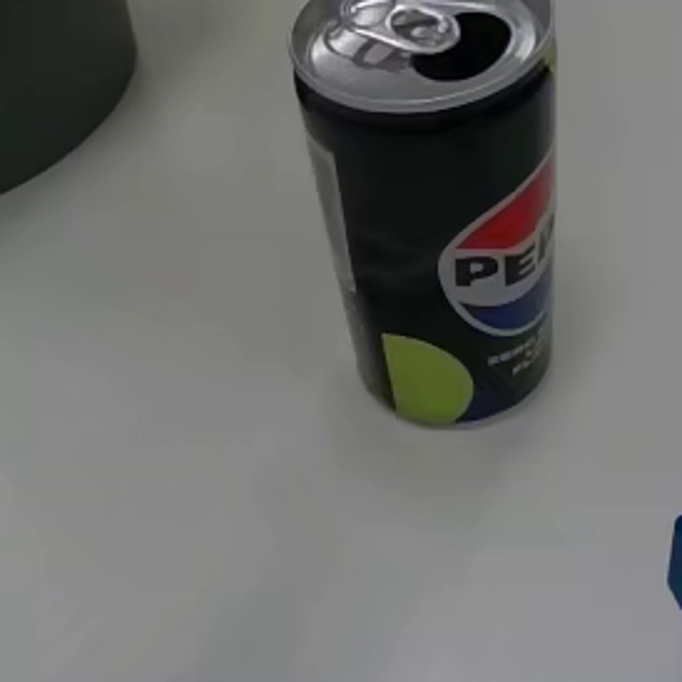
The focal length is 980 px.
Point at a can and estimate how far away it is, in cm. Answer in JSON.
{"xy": [429, 118], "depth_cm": 17.8}
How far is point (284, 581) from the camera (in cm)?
22.9
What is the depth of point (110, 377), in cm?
28.1
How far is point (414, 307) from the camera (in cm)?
21.6
